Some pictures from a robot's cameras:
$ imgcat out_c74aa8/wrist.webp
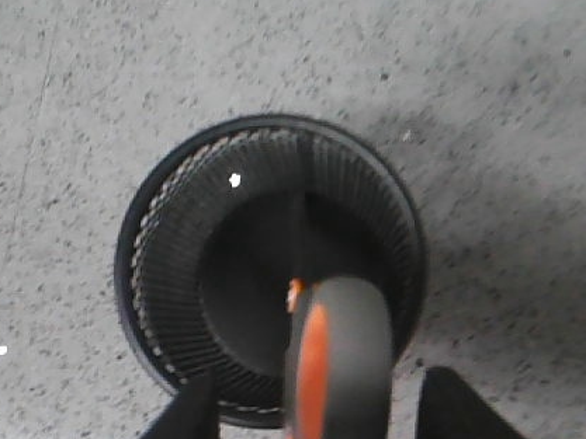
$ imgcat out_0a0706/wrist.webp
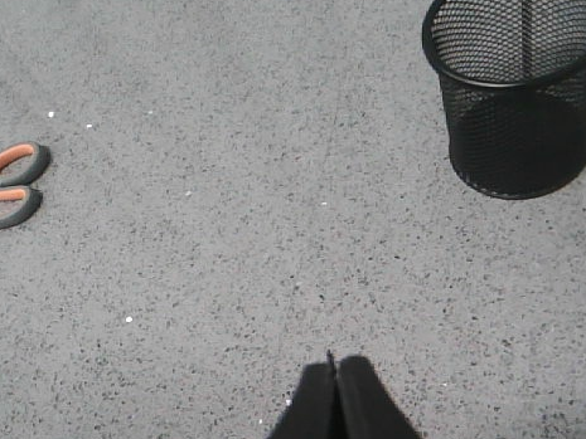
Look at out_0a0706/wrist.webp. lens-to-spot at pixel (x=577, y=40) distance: 320 mm.
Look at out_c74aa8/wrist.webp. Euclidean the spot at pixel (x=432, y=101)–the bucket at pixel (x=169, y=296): 144 mm.
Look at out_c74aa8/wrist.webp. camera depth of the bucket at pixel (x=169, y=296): 237 mm.
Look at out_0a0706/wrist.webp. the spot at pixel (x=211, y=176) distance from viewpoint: 432 mm.
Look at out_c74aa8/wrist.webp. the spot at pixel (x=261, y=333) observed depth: 286 mm.
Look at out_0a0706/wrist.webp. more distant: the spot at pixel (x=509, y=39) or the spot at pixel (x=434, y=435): The spot at pixel (x=509, y=39).
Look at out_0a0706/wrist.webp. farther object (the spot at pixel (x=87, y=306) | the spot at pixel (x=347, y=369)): The spot at pixel (x=87, y=306).
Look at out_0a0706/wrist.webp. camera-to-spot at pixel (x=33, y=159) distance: 486 mm.
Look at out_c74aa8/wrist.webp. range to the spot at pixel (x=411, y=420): 277 mm.
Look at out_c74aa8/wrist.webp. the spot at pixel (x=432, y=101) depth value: 301 mm.
